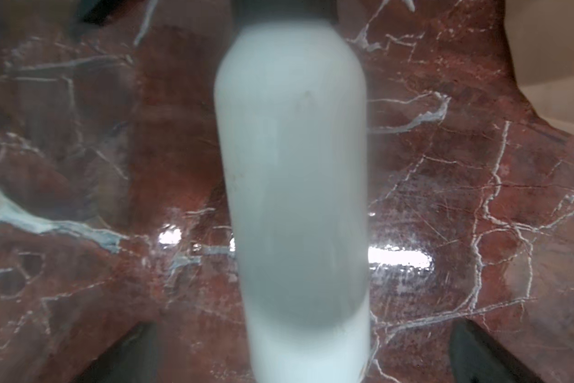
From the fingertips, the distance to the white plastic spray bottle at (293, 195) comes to 4.2 centimetres.
